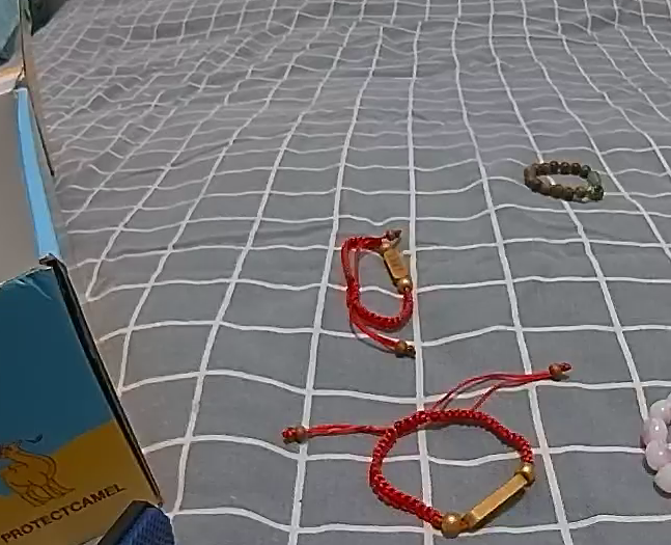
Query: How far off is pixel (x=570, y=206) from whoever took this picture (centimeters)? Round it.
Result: About 38cm.
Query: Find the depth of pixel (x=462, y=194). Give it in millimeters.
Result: About 409mm.
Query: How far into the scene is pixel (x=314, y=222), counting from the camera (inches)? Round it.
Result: 16in from the camera.
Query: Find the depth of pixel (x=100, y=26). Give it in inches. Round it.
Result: I'd say 41in.
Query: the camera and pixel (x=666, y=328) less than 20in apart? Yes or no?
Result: Yes.
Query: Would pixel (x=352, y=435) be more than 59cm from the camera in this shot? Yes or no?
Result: No.
